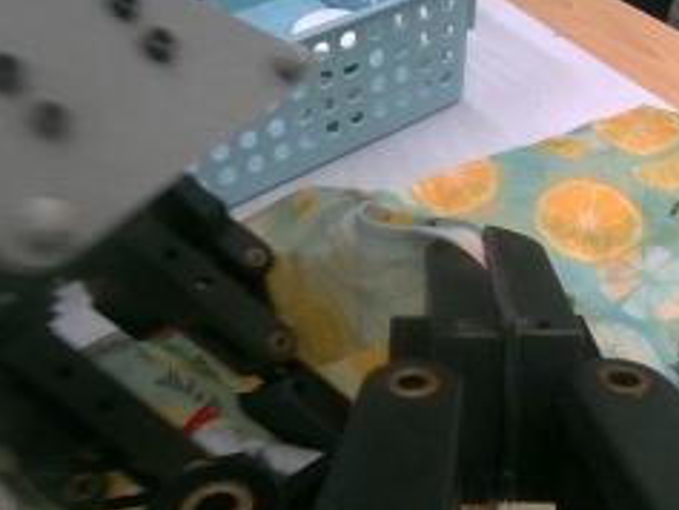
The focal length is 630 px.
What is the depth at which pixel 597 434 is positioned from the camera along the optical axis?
0.253 feet

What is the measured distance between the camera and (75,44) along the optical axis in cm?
7.9

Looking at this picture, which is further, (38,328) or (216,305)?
(216,305)

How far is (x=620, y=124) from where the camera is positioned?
320 mm

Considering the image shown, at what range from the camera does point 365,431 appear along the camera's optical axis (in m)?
0.078

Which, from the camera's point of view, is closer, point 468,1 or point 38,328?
point 38,328

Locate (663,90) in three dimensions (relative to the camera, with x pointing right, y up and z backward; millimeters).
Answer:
(210, 107, -379)

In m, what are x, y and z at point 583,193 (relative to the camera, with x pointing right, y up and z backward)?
(0.120, 0.030, -0.294)

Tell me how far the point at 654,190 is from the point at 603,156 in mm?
31

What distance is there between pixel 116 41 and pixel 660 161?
28.8 centimetres

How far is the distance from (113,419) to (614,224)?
0.781 feet

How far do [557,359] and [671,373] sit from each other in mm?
166

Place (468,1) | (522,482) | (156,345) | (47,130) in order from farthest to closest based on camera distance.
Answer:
(468,1)
(156,345)
(522,482)
(47,130)

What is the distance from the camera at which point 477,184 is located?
0.302 m

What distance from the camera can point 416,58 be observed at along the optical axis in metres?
0.323

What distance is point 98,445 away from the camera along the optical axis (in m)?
0.124

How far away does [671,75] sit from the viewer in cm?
38.7

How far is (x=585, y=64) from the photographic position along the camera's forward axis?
0.377m

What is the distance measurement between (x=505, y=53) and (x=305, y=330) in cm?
29.9

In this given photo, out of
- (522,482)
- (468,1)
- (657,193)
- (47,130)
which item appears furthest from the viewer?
(468,1)

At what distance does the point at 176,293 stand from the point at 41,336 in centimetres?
3.9

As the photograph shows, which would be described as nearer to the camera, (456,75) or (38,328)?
(38,328)

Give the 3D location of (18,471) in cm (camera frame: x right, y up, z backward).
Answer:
(-4.7, -3.2, -10.0)
